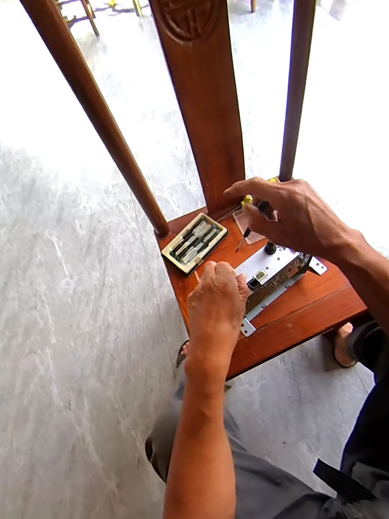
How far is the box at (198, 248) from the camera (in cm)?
59.1
